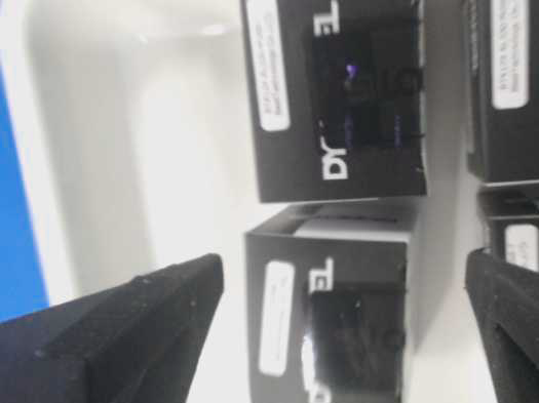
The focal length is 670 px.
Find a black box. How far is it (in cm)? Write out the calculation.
Location: (336, 66)
Edges: (251, 101), (423, 98)
Size in pixels = sqrt((423 - 251)^2 + (101 - 98)^2) = 172 px
True size ≈ 4.6 cm
Depth = focal length * true size / size in pixels = 670 * 4.6 / 172 = 17.9 cm
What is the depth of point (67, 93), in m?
0.236
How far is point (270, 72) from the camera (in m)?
0.177
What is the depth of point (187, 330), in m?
0.134
